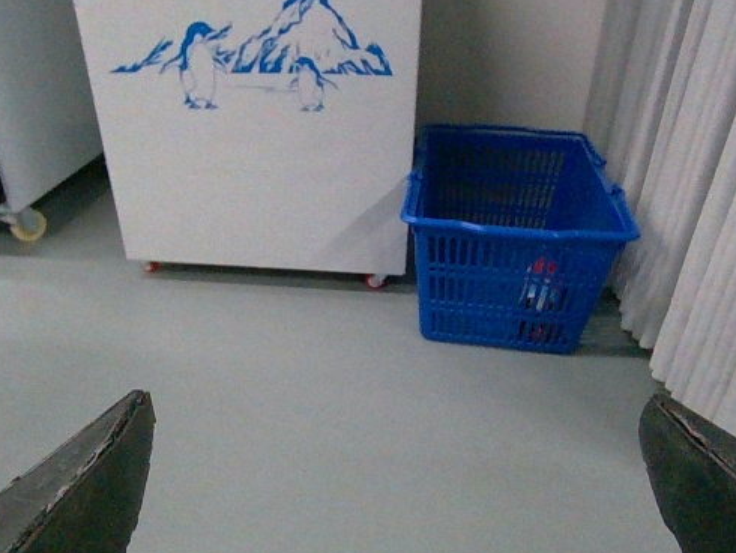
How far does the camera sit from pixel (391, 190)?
About 0.981 m

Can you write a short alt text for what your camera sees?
A robot gripper's open fingers frame a grey floor, with a blue basket, a white cabinet with a penguin drawing and a pale curtain beyond.

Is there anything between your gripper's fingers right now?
No, my gripper is open and isn't holding anything.

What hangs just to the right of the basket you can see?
A pale, pleated curtain

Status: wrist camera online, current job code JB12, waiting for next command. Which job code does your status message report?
JB12

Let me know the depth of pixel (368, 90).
About 0.894 m

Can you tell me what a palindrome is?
A palindrome is a word or phrase that reads the same forwards and backwards, such as 'level'.

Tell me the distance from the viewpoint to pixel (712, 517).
About 0.085 m

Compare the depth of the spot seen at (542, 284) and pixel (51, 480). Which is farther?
The spot seen at (542, 284)

